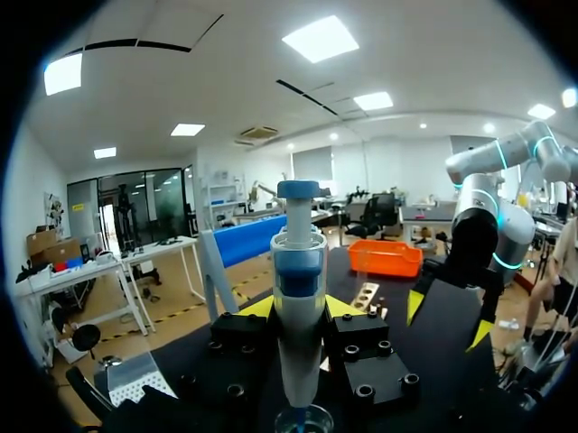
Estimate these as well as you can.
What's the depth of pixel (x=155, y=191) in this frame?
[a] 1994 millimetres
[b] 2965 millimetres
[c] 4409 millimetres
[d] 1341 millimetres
[c]
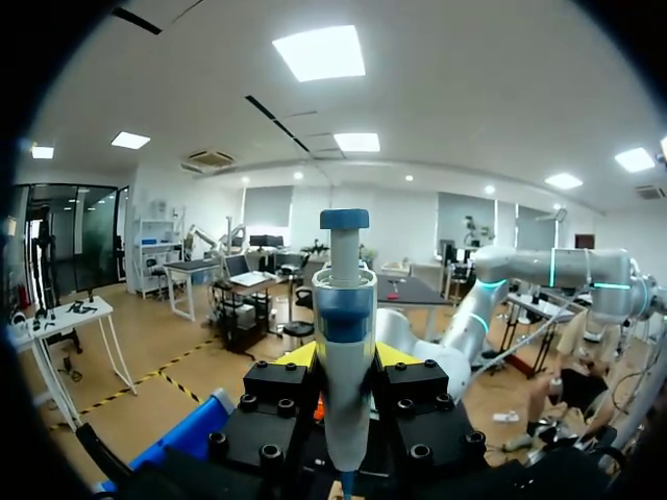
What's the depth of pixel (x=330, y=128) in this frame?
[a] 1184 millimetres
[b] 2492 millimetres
[b]
